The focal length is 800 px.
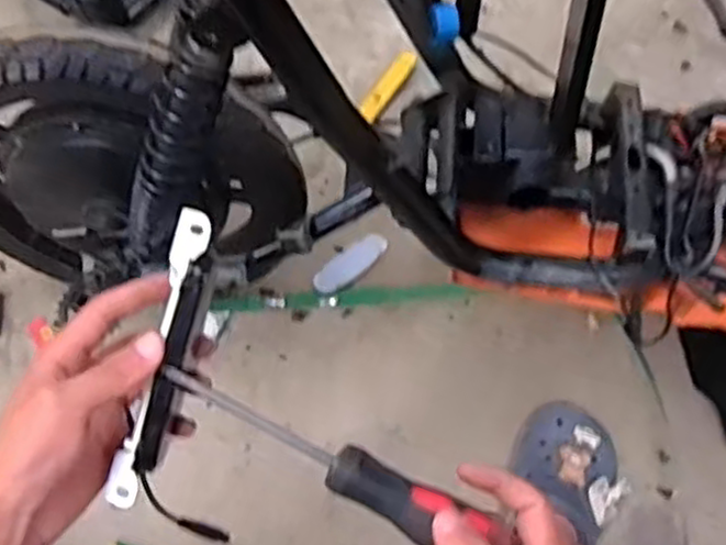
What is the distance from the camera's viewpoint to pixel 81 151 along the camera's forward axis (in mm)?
771

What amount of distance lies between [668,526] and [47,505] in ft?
2.438

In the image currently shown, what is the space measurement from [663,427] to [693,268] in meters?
0.281

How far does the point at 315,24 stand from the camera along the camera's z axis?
1.262 metres

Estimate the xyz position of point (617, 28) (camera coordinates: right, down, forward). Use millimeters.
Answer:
(364, -348, 1254)

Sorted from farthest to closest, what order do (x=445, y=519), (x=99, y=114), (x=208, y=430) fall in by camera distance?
1. (x=208, y=430)
2. (x=99, y=114)
3. (x=445, y=519)

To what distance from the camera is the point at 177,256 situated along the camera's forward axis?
0.405 metres

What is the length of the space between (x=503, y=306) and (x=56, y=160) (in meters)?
0.549

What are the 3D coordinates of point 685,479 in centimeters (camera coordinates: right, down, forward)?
(36.4, 23.7, 92.2)

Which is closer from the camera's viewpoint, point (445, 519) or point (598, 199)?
point (445, 519)

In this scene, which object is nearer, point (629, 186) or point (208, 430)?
point (629, 186)

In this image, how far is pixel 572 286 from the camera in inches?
29.19

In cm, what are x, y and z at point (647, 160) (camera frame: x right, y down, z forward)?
(25.2, -9.6, 76.2)

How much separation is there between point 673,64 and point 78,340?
1041 millimetres

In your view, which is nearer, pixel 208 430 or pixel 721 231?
pixel 721 231

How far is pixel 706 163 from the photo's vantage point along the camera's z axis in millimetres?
797

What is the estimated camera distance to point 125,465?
0.408m

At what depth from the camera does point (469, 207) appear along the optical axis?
0.824m

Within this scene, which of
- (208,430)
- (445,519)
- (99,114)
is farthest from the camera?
(208,430)

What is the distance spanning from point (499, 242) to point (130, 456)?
482 mm

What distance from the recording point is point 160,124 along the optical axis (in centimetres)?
60.7

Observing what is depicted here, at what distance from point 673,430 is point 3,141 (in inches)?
30.98

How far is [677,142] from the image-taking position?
79.3 cm
